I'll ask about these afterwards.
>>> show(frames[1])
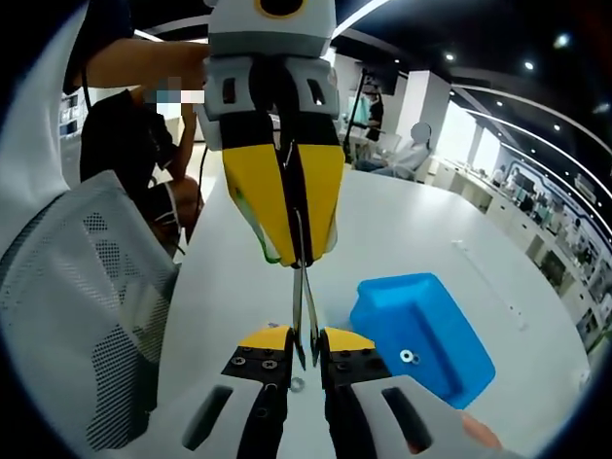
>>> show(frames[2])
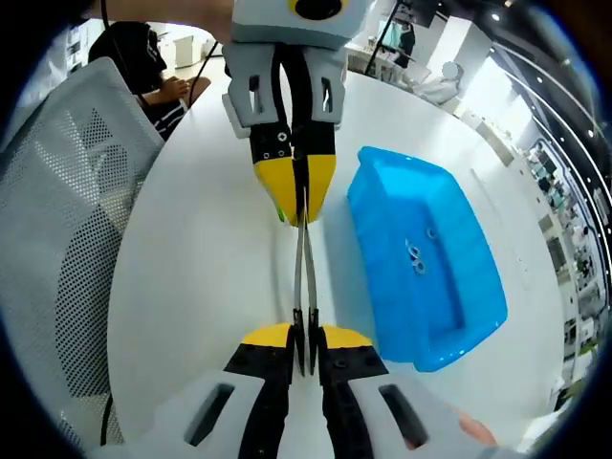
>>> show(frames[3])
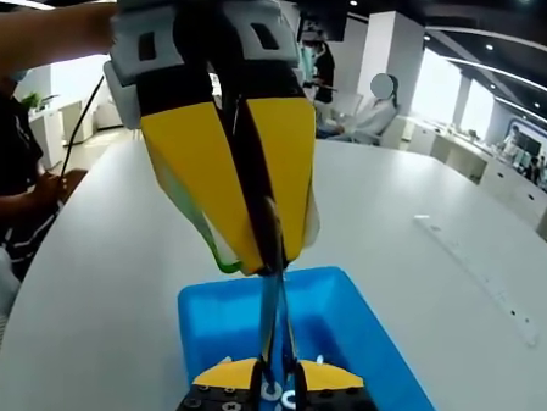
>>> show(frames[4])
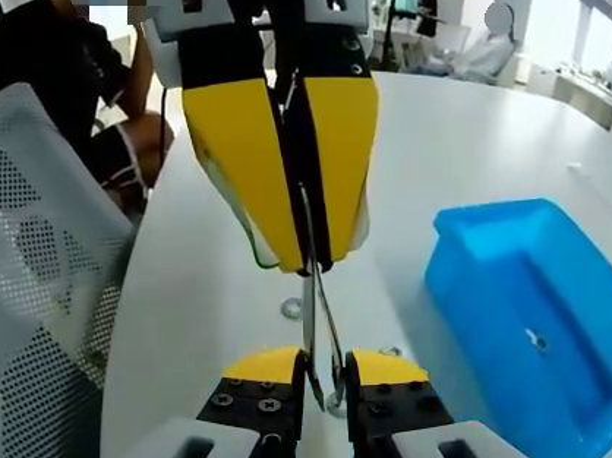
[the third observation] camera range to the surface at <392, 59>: 3.30 m.
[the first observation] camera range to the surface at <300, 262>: 0.08 m.
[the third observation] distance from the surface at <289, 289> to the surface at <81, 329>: 0.18 m.
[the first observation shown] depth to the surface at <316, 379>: 0.15 m.
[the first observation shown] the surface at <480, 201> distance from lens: 2.31 m.
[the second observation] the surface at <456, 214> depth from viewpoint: 0.17 m.
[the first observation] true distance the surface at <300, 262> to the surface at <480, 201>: 3.51 m.
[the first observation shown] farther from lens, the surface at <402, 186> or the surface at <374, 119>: The surface at <374, 119>.
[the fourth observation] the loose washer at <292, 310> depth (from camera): 0.18 m.
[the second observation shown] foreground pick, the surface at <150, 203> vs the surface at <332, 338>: The surface at <332, 338>.
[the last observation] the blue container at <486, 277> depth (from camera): 0.13 m.
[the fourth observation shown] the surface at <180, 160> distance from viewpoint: 0.32 m.
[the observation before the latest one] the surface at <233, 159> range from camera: 0.06 m.
